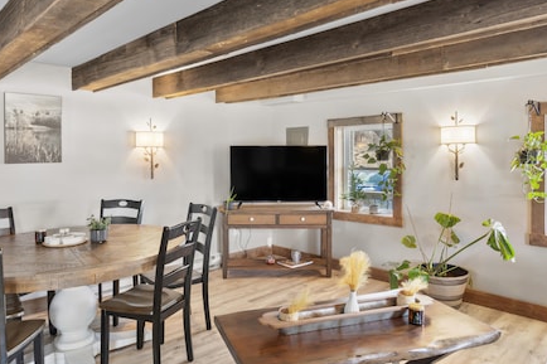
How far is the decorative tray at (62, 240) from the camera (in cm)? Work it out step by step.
Edges: (43, 242), (87, 238)
Actual span ≈ 31.3 cm
Span in the image = sqrt((87 - 43)^2 + (242 - 238)^2) = 44 px
Focal length ≈ 430 px
Depth = focal length * actual span / span in the image = 430 * 31.3 / 44 = 305.9 cm
